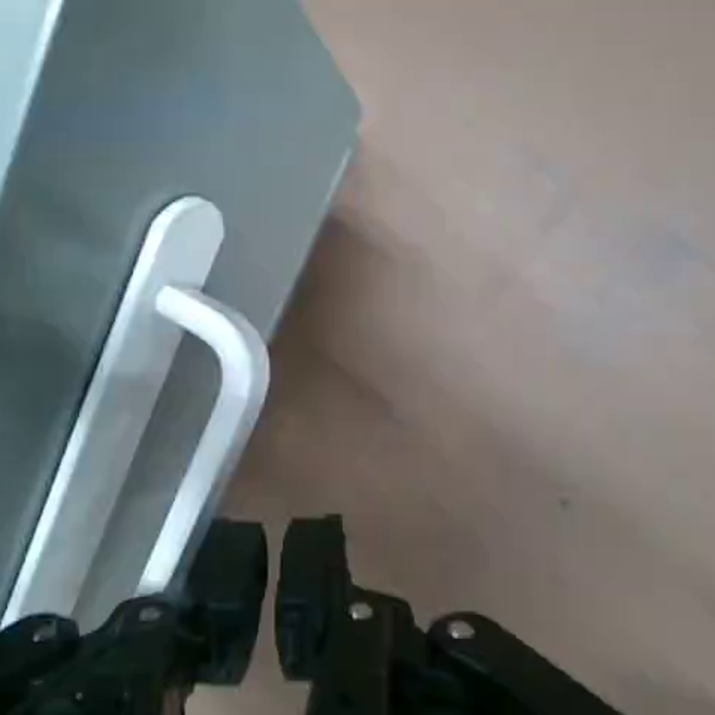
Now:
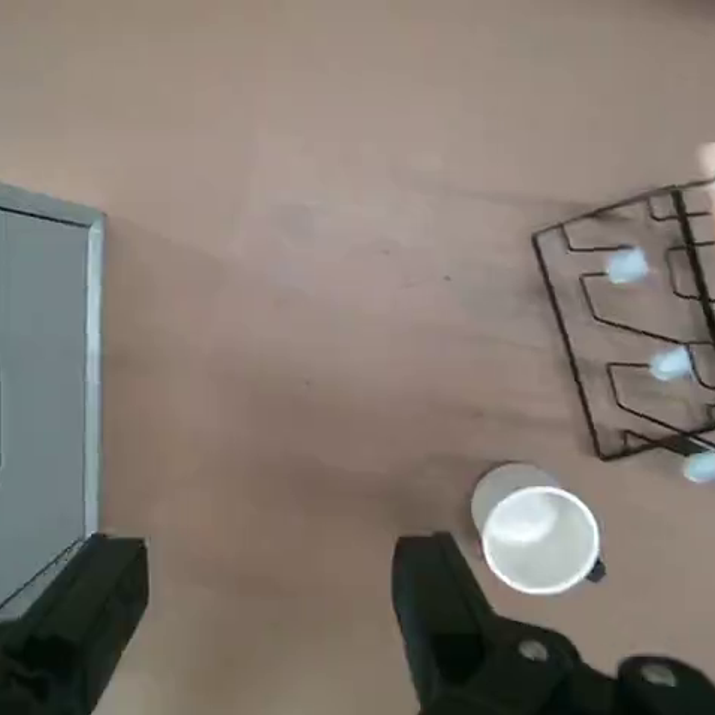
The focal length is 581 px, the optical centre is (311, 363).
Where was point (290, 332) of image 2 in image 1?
[564, 420]
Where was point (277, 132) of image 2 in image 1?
[691, 105]
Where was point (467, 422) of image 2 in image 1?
out of view
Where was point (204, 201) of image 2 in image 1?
[518, 173]
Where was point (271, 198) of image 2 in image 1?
[630, 207]
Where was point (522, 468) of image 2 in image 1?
out of view
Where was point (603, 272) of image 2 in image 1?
out of view
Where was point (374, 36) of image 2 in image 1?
out of view
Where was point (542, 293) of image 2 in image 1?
out of view
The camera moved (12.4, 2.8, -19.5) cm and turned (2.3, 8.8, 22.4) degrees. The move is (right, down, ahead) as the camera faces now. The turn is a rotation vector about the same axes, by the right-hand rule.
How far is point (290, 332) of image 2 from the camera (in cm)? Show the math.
Match in image 1: (564, 420)
Lens distortion: small
Without the rotation = (564, 420) rotated by (-2.3, -8.8, -22.4) degrees = (473, 360)
Shift in x = 473 − 290 = 183 px
Pixels from centre = 473 − 311 = 162 px
Depth = (focal length × move right − pixels from centre × move ahead) / shift = (581 × 12.4 − 162 × (-19.5)) / 183 = (7204.4 − (-3159)) / 183 = 10363.4 / 183 = 56.6 cm
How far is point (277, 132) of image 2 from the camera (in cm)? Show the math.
Match in image 1: (691, 105)
Lens distortion: small
Without the rotation = (691, 105) rotated by (-2.3, -8.8, -22.4) degrees = (463, 51)
Shift in x = 463 − 277 = 186 px
Pixels from centre = 463 − 311 = 152 px
Depth = (focal length × move right − pixels from centre × move ahead) / shift = (581 × 12.4 − 152 × (-19.5)) / 186 = (7204.4 − (-2964)) / 186 = 10168.4 / 186 = 54.7 cm
